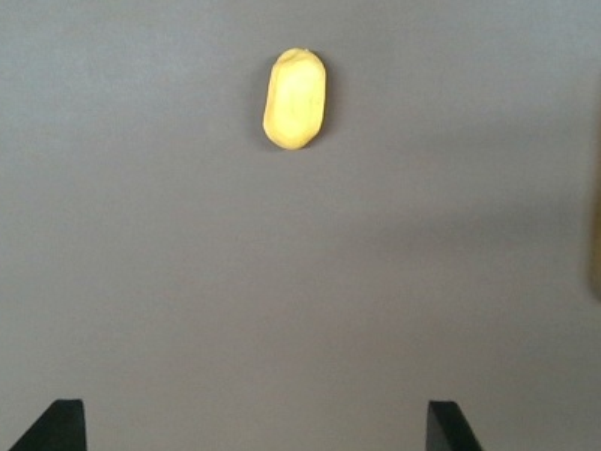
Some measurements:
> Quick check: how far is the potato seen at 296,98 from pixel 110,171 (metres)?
Estimated: 0.204 metres.
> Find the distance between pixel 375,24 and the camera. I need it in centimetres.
The depth is 54.7 centimetres.
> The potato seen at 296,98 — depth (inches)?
20.6 inches.
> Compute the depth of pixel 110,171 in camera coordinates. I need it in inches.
Around 22.8 inches.
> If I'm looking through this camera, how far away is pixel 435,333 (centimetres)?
It's 61.1 centimetres away.
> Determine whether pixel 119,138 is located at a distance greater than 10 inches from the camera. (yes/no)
yes
